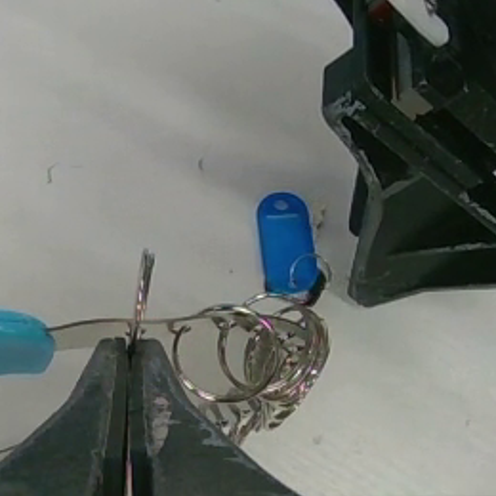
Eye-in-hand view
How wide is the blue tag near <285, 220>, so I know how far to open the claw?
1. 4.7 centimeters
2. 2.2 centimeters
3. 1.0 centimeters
2
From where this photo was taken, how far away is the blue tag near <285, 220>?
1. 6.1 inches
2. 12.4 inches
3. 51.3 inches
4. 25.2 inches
2
